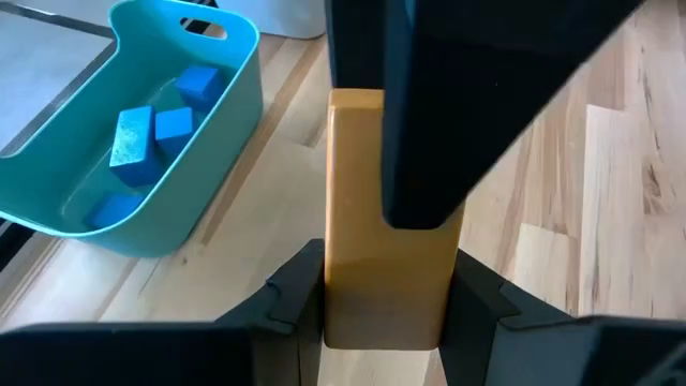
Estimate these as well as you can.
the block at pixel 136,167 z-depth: 0.268 metres
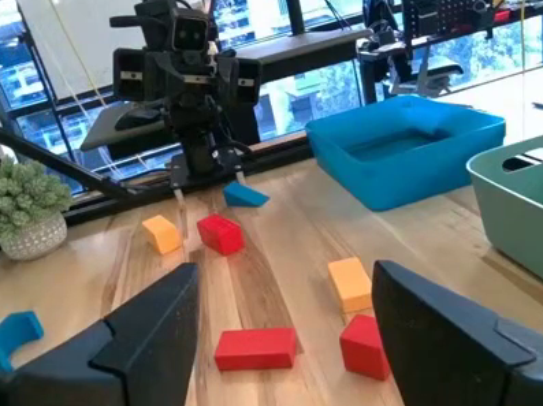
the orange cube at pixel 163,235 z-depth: 0.557 metres
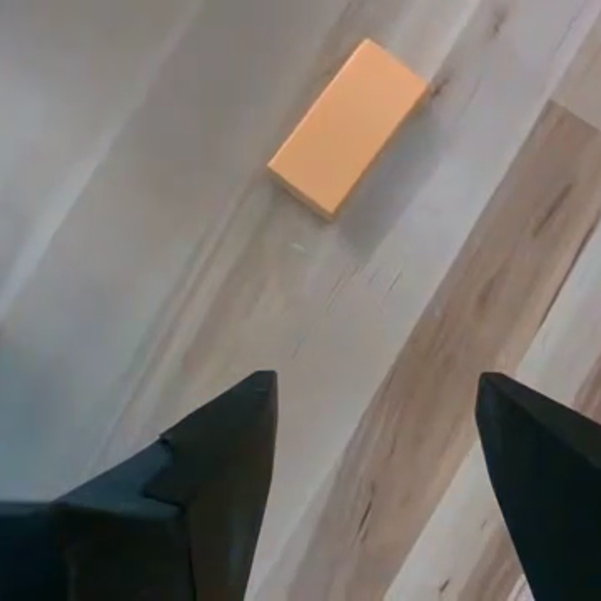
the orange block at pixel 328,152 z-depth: 0.192 metres
